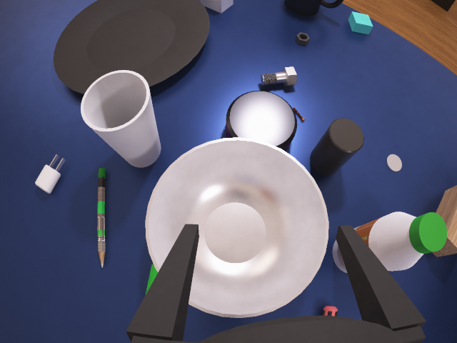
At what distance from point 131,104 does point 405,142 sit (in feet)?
1.230

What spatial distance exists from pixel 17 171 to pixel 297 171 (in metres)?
0.374

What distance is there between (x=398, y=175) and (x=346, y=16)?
0.320 metres

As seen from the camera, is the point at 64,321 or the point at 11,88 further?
the point at 11,88

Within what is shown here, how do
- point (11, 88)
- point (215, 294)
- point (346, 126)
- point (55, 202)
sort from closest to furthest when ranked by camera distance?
1. point (215, 294)
2. point (346, 126)
3. point (55, 202)
4. point (11, 88)

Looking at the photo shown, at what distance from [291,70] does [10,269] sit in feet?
1.519

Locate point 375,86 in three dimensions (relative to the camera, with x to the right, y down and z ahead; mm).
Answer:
(232, -134, 398)

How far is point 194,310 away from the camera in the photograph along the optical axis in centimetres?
28.5

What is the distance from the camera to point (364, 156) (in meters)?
0.355

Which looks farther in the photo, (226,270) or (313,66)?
(313,66)

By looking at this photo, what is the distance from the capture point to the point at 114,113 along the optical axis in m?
0.297

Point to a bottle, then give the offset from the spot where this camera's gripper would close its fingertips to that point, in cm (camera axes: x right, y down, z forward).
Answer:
[400,239], offset (11.4, 2.3, 5.4)

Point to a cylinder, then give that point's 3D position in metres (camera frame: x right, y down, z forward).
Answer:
[336, 147], at (0.110, -0.025, 0.278)

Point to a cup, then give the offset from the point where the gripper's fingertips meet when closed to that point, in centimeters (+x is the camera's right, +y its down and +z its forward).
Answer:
[119,108], offset (-14.1, -9.9, 15.8)

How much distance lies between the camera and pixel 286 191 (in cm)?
30.5

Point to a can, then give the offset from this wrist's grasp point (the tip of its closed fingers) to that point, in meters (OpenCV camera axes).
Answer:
[262,118], offset (0.019, -0.091, 0.190)

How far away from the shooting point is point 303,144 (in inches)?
14.07

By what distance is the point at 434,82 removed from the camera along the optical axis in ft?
1.359

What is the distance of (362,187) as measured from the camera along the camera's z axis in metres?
0.340

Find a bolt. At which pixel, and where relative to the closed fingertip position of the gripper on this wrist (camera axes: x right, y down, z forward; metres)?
(302, 118), offset (0.077, -0.099, 0.228)

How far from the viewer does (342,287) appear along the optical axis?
297 mm

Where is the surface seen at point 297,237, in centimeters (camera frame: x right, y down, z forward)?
(7.2, 6.9, 29.3)

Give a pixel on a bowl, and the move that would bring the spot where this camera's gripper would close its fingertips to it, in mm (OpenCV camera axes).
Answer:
[240, 225], offset (-6, 29, 178)
